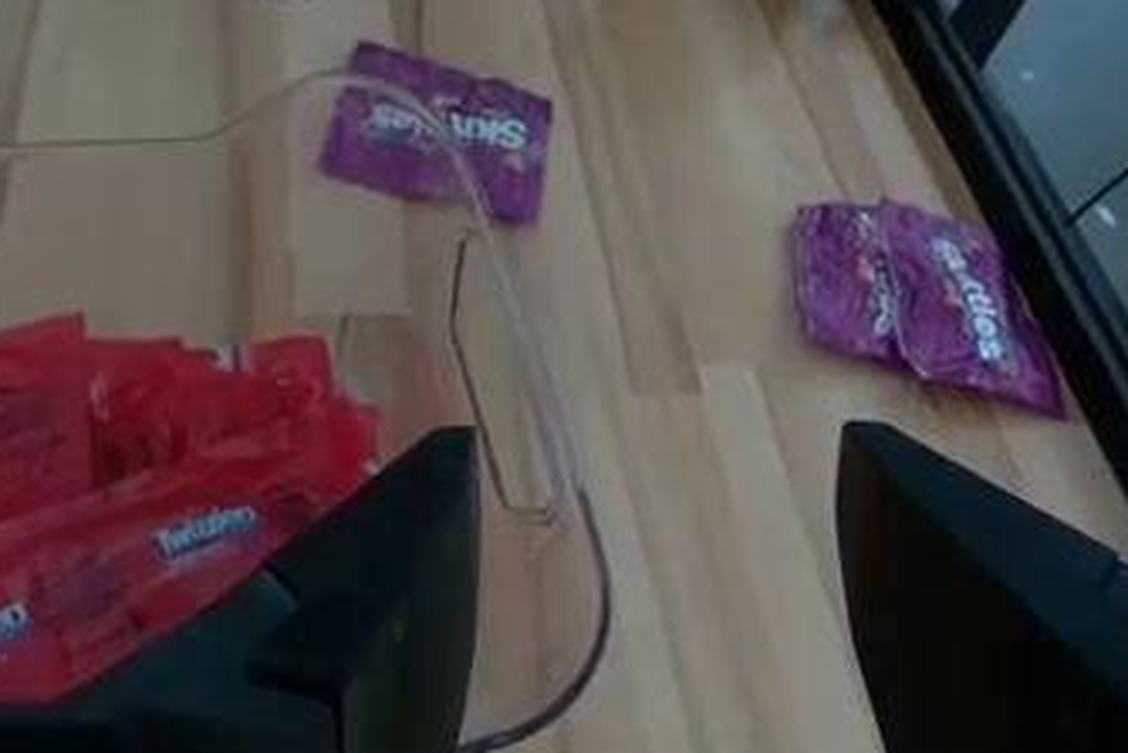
Prompt: To grasp the purple candy packet seen at column 839, row 261, what opening width is needed? Use a full sentence.
Response: The span of the purple candy packet seen at column 839, row 261 from edge to edge is 39 millimetres.

